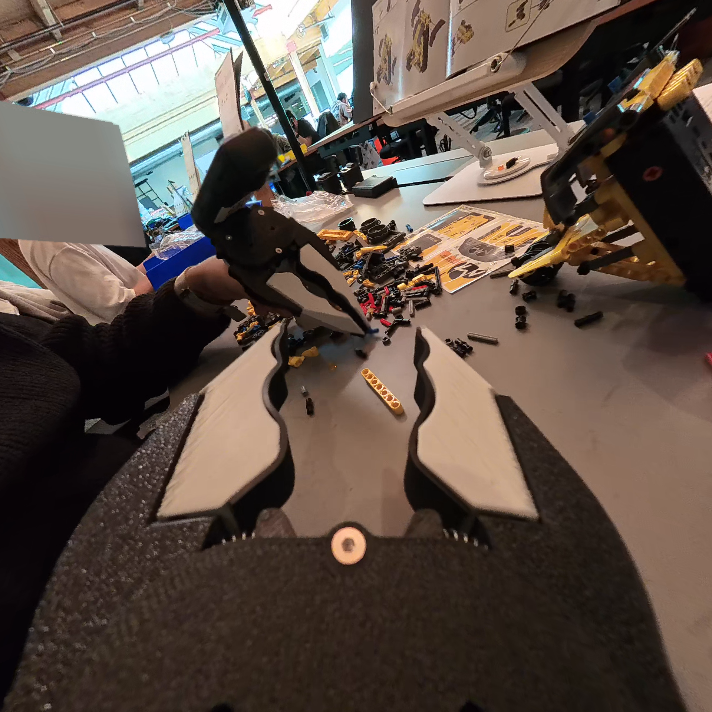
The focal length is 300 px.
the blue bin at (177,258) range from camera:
0.586 meters
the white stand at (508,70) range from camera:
0.281 meters
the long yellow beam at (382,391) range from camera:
0.228 meters
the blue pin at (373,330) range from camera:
0.295 meters
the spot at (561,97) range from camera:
1.582 meters
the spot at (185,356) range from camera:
0.384 meters
